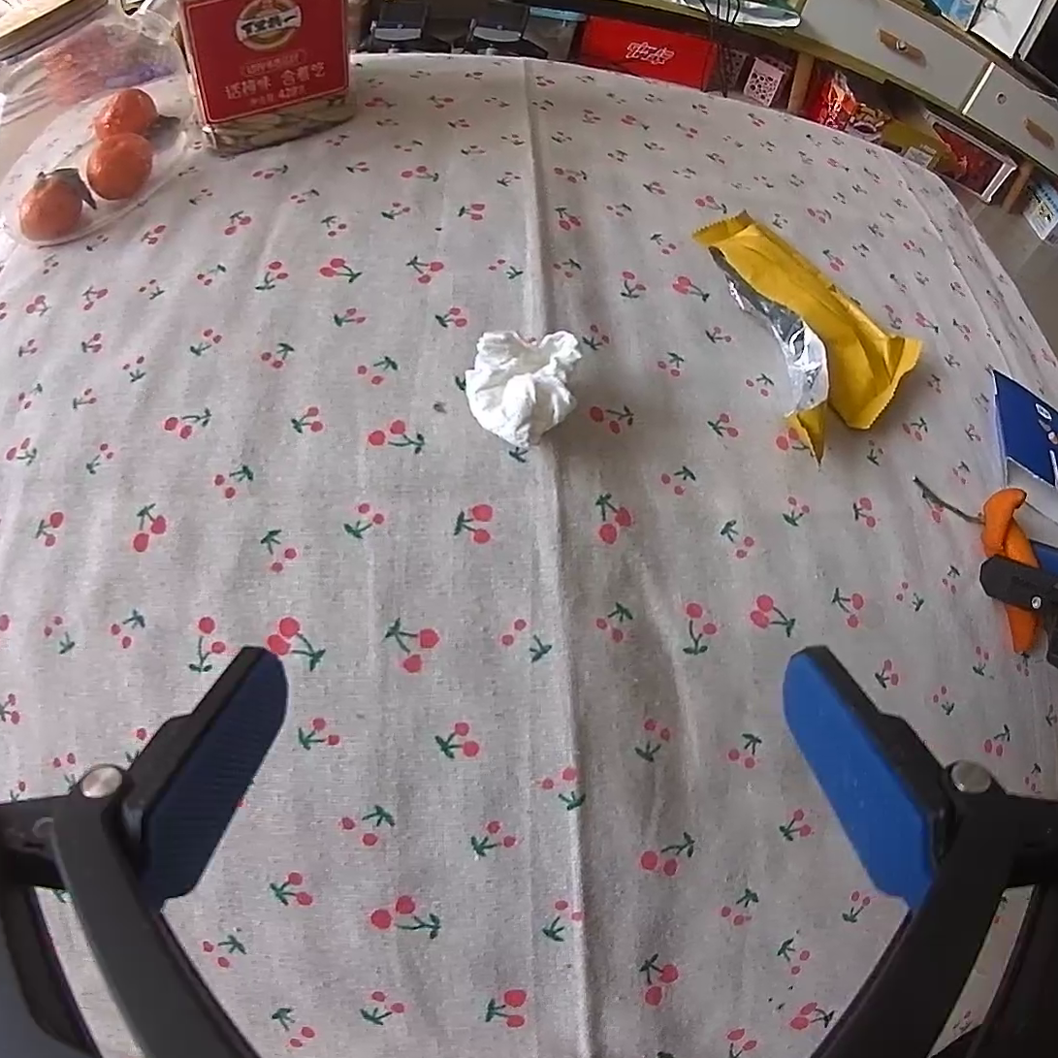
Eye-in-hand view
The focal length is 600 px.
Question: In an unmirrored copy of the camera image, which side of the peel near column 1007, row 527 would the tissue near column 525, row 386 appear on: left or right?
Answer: Left.

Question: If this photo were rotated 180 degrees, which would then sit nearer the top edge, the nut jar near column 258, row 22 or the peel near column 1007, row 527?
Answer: The peel.

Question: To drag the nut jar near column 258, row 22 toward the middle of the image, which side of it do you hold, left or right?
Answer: Right.

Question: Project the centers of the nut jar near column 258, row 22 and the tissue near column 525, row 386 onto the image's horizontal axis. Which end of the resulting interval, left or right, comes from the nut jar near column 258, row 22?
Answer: Left.

